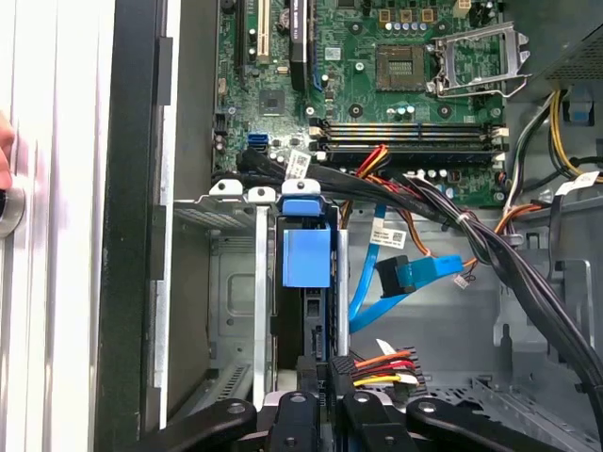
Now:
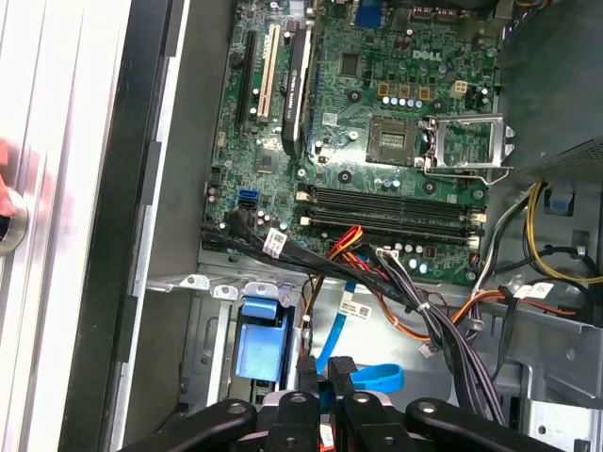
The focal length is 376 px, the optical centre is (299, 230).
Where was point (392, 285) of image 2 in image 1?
[425, 203]
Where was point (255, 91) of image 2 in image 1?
[252, 32]
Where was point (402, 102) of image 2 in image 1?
[406, 26]
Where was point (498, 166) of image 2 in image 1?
[515, 75]
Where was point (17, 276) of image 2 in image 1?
[19, 259]
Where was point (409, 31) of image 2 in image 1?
out of view
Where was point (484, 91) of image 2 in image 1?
[489, 5]
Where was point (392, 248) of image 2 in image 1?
[416, 173]
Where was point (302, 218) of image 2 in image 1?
[319, 153]
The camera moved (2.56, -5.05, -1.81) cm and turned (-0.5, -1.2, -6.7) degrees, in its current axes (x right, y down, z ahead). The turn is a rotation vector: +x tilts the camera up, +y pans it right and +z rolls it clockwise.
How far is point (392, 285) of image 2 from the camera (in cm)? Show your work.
In image 1: (425, 203)
Lens distortion: small
With the camera's turn undone = (425, 203) rotated by (0.5, 1.2, 6.7) degrees = (436, 215)
Shift in y = 215 - 285 = -70 px
Pixels from centre = 215 - 230 = -15 px
Depth = (focal length × move down - pixels from centre × move ahead) / shift = (376 × (-5.05) - (-15) × (-1.81)) / (-70) = (-1898.8 - 27.15) / (-70) = -1925.95 / (-70) = 27.5 cm
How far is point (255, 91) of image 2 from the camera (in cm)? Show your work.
In image 1: (252, 32)
Lens distortion: small
With the camera's turn undone = (252, 32) rotated by (0.5, 1.2, 6.7) degrees = (283, 24)
Shift in y = 24 - 91 = -67 px
Pixels from centre = 24 - 230 = -206 px
Depth = (focal length × move down - pixels from centre × move ahead) / shift = (376 × (-5.05) - (-206) × (-1.81)) / (-67) = (-1898.8 - 372.86) / (-67) = -2271.66 / (-67) = 33.9 cm
